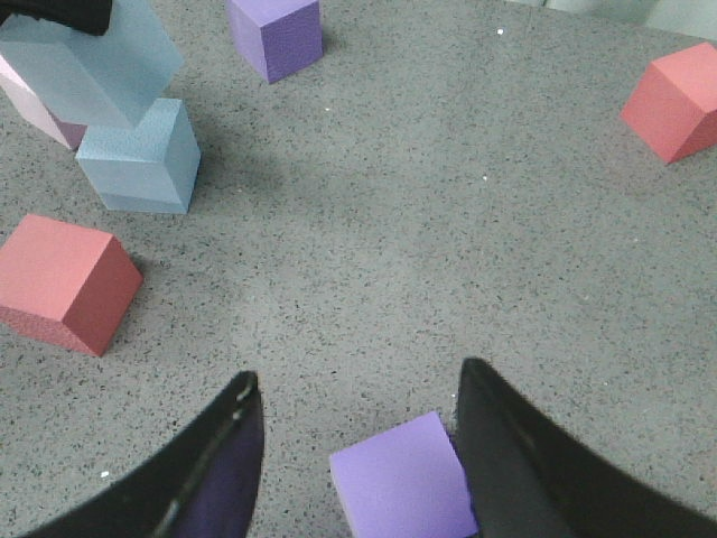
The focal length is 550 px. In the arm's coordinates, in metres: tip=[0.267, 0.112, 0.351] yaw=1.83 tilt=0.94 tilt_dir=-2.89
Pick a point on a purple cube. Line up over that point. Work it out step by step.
Purple cube: at (275, 33)
Where the gripper would land: (368, 526)
Gap right in the image ≈ -0.067 m
Gap up in the image ≈ 0.372 m
Image right, in the arm's axes = (cos(yaw), sin(yaw)) = (cos(1.83), sin(1.83)) = (-0.256, 0.967)
Image up, in the arm's axes = (-sin(yaw), cos(yaw)) = (-0.967, -0.256)
Move = gap right * image right + gap up * image up = -0.067 * (-0.256, 0.967) + 0.372 * (-0.967, -0.256) = (-0.343, -0.160) m
New position = tip + move = (0.267, 0.112) + (-0.343, -0.160) = (-0.076, -0.048) m
Distance to move = sqrt((-0.343)^2 + (-0.160)^2) = 0.378 m
Lined up before the move (within 0.02 m)? 0.378 >= 0.02, so no
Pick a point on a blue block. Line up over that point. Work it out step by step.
Blue block: at (140, 168)
Where the gripper would land: (368, 526)
Gap right in the image ≈ -0.150 m
Gap up in the image ≈ 0.223 m
Image right, in the arm's axes = (cos(yaw), sin(yaw)) = (cos(1.83), sin(1.83)) = (-0.256, 0.967)
Image up, in the arm's axes = (-sin(yaw), cos(yaw)) = (-0.967, -0.256)
Move = gap right * image right + gap up * image up = -0.150 * (-0.256, 0.967) + 0.223 * (-0.967, -0.256) = (-0.177, -0.202) m
New position = tip + move = (0.267, 0.112) + (-0.177, -0.202) = (0.090, -0.090) m
Distance to move = sqrt((-0.177)^2 + (-0.202)^2) = 0.269 m
Lined up before the move (within 0.02 m)? 0.269 >= 0.02, so no
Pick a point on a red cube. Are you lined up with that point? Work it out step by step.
Red cube: at (71, 280)
Where the gripper would land: (368, 526)
Gap right in the image ≈ -0.172 m
Gap up in the image ≈ 0.132 m
Image right, in the arm's axes = (cos(yaw), sin(yaw)) = (cos(1.83), sin(1.83)) = (-0.256, 0.967)
Image up, in the arm's axes = (-sin(yaw), cos(yaw)) = (-0.967, -0.256)
Move = gap right * image right + gap up * image up = -0.172 * (-0.256, 0.967) + 0.132 * (-0.967, -0.256) = (-0.084, -0.200) m
New position = tip + move = (0.267, 0.112) + (-0.084, -0.200) = (0.183, -0.088) m
Distance to move = sqrt((-0.084)^2 + (-0.200)^2) = 0.217 m
Lined up (within 0.02 m)? 0.217 >= 0.02, so no
